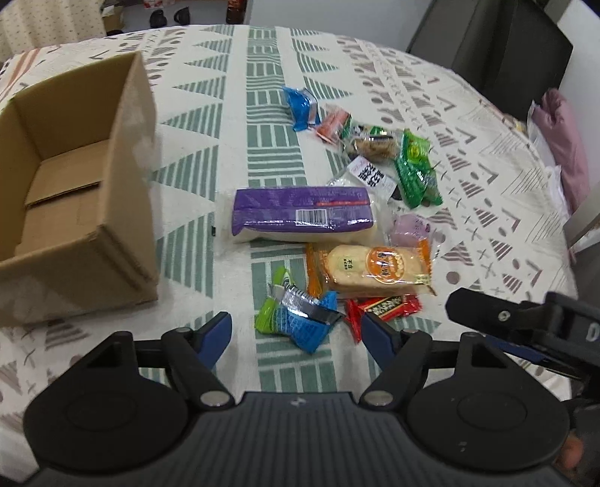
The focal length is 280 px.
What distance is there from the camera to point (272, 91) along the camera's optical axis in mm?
324

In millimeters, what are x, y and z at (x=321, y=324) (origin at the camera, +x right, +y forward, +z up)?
(16, 175, -47)

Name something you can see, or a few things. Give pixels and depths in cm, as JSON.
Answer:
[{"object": "patterned cloth", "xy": [270, 93], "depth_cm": 32.1}, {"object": "blue-green packet", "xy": [298, 318], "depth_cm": 17.1}]

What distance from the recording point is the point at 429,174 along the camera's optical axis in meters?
0.26

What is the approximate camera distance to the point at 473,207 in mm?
297

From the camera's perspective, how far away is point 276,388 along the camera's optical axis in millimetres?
173

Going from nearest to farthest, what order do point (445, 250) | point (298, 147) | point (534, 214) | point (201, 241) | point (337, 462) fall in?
point (337, 462) → point (201, 241) → point (445, 250) → point (298, 147) → point (534, 214)

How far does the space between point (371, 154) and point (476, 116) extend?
0.32 metres

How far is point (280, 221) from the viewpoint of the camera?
0.19 meters

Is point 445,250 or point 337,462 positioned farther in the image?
point 445,250

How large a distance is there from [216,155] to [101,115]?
0.13 meters

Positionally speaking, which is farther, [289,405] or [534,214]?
[534,214]

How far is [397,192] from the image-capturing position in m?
0.28

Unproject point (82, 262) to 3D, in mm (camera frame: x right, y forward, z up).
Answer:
(-94, 96, -5)

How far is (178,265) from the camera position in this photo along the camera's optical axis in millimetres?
195

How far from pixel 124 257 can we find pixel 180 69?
0.35m

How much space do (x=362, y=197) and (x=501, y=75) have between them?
63.9 centimetres

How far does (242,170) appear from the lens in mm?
250
